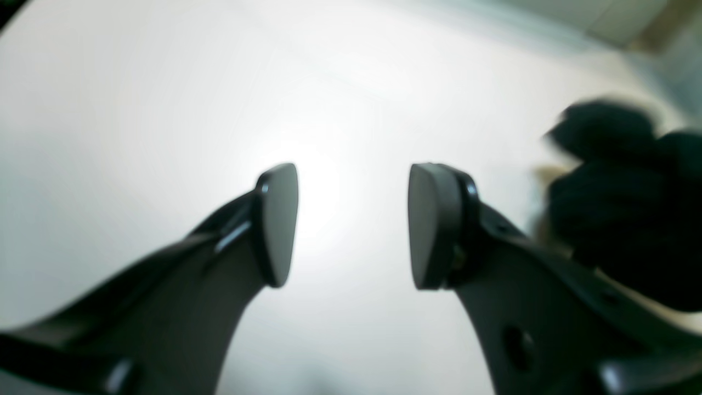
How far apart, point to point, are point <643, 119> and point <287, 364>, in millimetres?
343 millimetres
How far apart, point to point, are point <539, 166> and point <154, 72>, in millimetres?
426 millimetres
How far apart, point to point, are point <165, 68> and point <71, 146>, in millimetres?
114 millimetres
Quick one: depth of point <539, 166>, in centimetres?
34.7 centimetres
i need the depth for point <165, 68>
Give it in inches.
11.7 inches
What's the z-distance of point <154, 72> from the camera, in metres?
0.292 metres
